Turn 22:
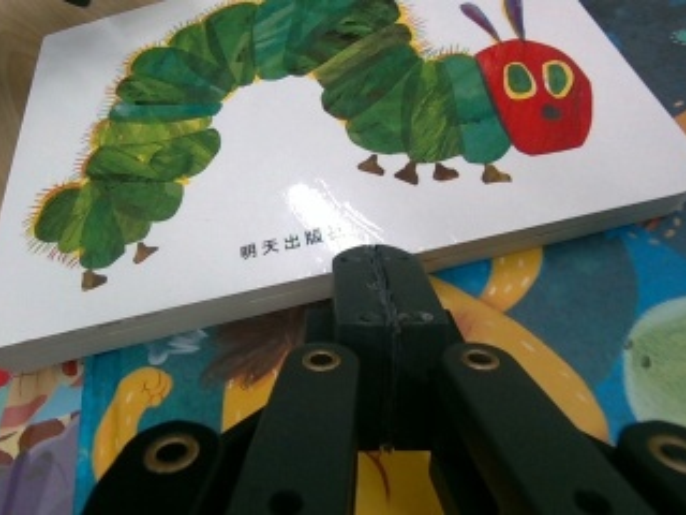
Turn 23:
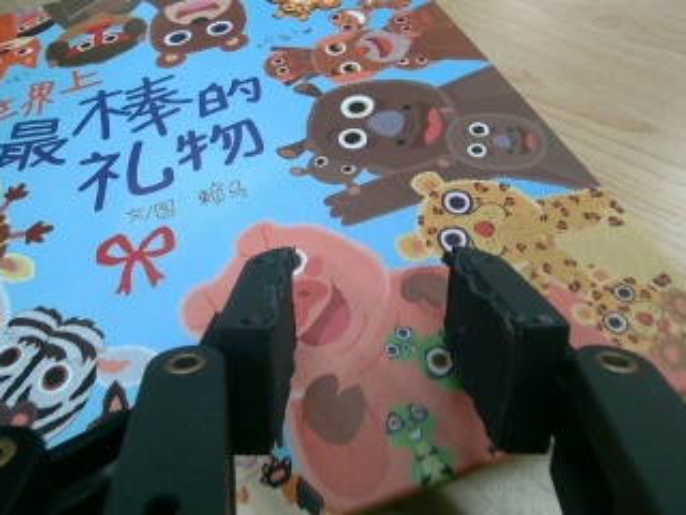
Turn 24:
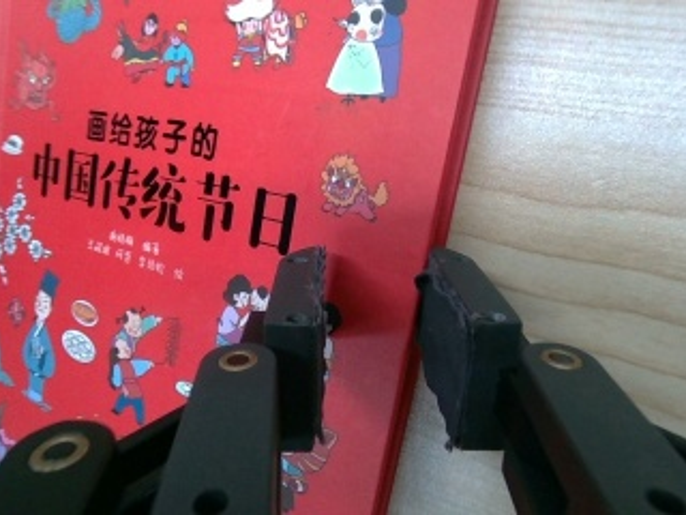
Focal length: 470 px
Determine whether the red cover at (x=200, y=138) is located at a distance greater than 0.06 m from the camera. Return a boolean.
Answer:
True
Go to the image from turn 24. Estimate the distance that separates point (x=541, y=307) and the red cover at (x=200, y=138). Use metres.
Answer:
0.105 m or so.
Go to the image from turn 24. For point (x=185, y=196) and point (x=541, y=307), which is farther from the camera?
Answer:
Point (x=185, y=196) is farther.
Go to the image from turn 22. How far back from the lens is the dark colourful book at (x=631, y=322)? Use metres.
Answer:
0.102 m from the camera.
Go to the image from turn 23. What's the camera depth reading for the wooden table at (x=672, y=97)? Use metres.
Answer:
Close to 0.183 m.
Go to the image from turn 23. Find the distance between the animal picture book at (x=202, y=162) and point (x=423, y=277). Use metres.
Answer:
Just about 0.082 m.
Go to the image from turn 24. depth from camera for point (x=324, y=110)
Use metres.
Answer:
Point (x=324, y=110) sits about 0.113 m away.
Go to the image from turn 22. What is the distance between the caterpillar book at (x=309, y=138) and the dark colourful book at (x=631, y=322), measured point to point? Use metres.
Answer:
I'd say 0.084 m.
